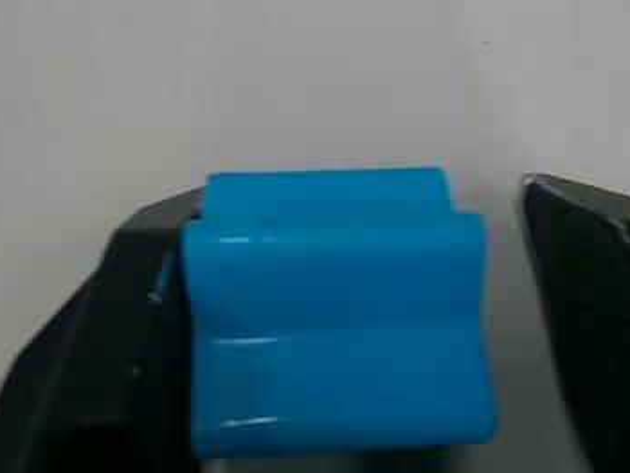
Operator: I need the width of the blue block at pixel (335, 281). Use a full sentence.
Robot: To grasp the blue block at pixel (335, 281), the gripper must open about 1.2 inches.
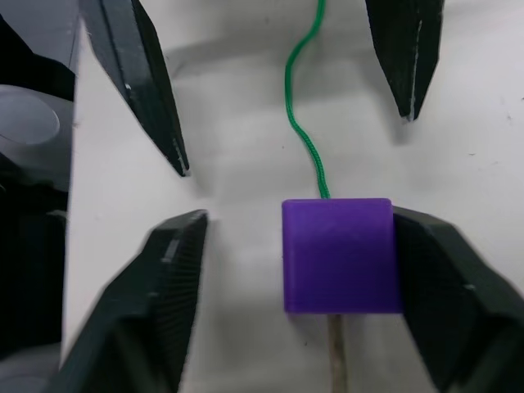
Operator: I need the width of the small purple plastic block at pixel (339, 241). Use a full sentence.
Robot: To grasp the small purple plastic block at pixel (339, 241), the gripper must open about 1.1 inches.
